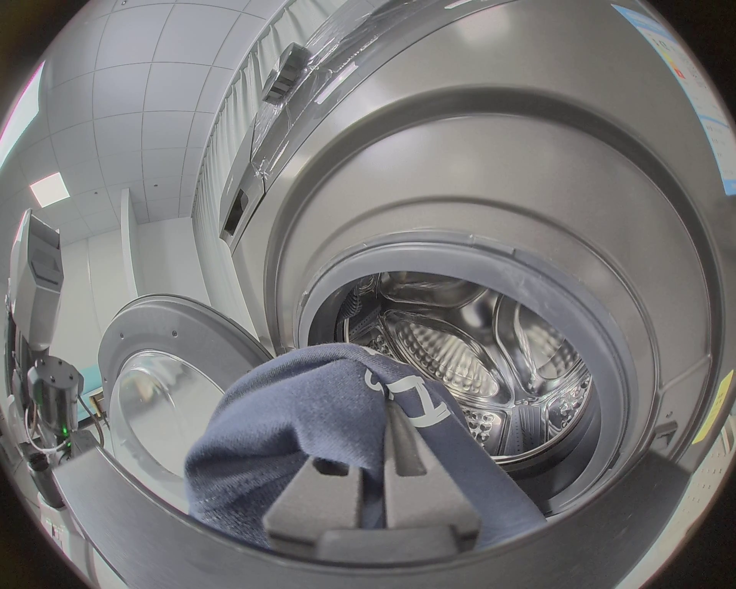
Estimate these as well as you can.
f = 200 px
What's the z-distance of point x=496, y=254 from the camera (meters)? 0.081 meters
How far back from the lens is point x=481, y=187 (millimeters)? 80 millimeters
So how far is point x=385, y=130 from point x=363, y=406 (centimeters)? 13.7 centimeters
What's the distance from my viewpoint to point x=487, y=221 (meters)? 0.084 meters
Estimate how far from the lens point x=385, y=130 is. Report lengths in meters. 0.093 meters
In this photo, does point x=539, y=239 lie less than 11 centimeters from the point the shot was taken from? yep
